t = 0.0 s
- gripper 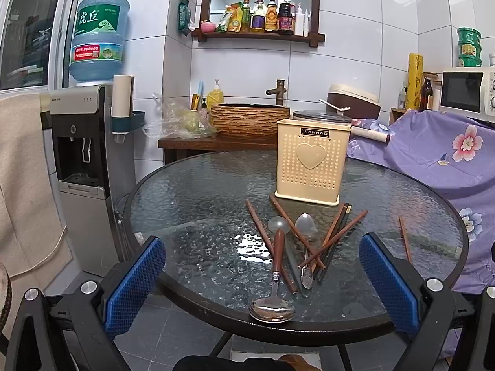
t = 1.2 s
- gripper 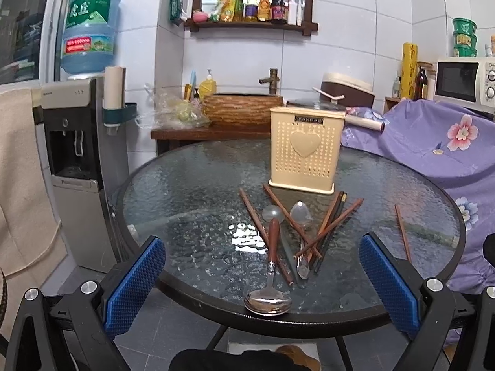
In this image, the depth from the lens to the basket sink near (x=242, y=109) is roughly 99.1 cm.
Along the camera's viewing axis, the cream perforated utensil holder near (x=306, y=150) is 45.4 cm out.
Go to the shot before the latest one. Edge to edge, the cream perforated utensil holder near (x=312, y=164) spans 13.2 cm.
